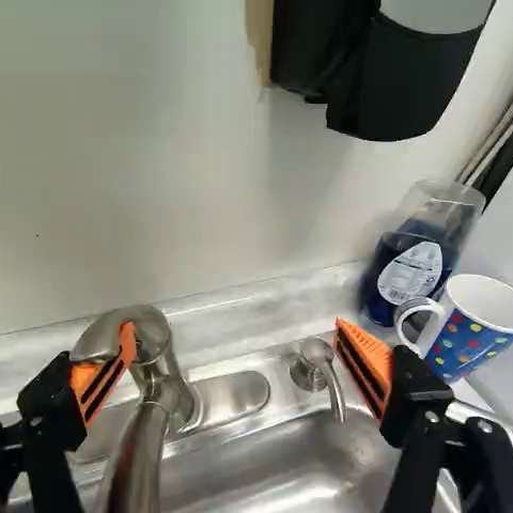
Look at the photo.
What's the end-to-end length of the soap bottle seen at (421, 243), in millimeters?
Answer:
213 mm.
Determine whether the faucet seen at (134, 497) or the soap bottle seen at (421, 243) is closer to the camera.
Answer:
The faucet.
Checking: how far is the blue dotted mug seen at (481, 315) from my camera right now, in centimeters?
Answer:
27.6 cm.
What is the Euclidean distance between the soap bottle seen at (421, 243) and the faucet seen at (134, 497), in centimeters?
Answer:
35.1 cm.
